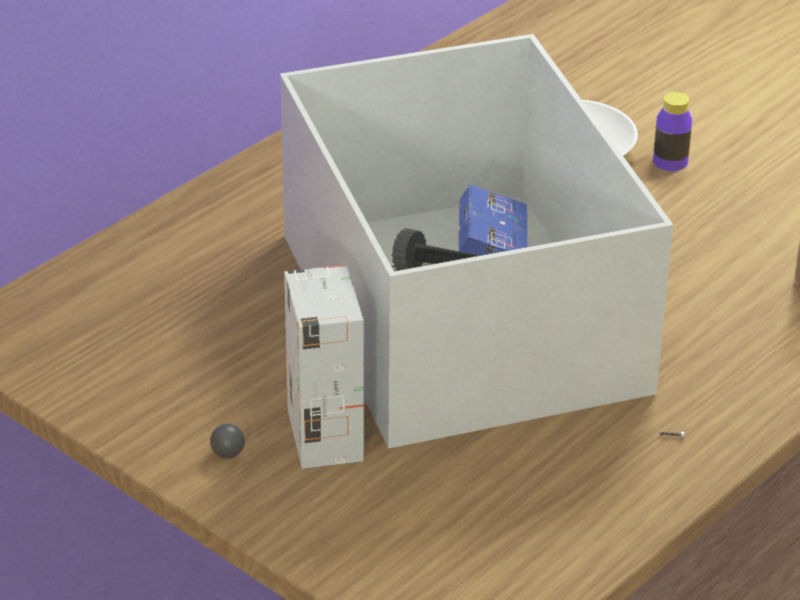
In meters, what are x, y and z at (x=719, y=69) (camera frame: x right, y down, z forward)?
(0.418, -0.301, 2.951)

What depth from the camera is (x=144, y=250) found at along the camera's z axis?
2.61 meters

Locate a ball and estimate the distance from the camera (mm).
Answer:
[227, 441], 2293 mm

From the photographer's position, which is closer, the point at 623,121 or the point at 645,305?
the point at 645,305

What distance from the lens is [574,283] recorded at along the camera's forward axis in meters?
2.28

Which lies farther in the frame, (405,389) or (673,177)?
(673,177)

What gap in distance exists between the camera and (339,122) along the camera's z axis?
2.56 m

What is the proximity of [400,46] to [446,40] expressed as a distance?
8.7 cm

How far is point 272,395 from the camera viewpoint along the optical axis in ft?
7.87

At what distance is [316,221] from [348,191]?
152 millimetres

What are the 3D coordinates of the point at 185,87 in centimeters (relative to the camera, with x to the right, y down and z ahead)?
(-25.2, -25.0, 265.1)

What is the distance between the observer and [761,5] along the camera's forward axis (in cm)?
308.9

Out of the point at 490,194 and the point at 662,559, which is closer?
the point at 662,559

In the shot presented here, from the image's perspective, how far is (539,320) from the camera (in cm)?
229.5

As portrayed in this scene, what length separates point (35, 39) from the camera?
2.43m

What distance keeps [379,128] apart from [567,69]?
45.0 cm

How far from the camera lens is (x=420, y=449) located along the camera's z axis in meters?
2.33

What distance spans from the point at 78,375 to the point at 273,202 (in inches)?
15.20
